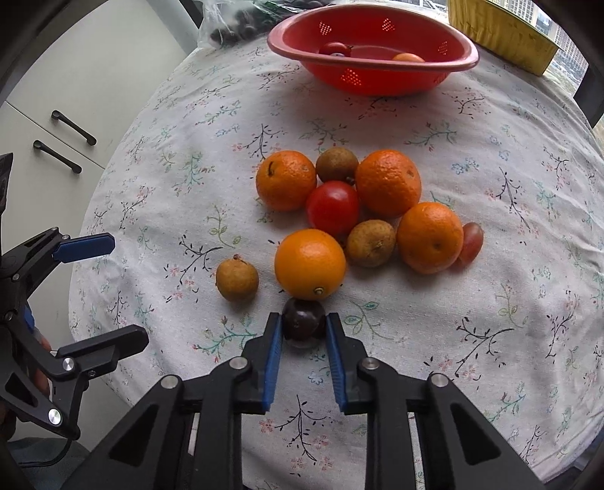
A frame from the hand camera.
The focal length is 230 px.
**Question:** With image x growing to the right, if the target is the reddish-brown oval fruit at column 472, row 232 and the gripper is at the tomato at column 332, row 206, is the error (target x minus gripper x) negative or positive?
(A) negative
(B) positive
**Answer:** (B) positive

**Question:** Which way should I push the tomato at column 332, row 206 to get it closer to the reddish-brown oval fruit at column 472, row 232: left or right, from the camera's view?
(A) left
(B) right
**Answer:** (B) right

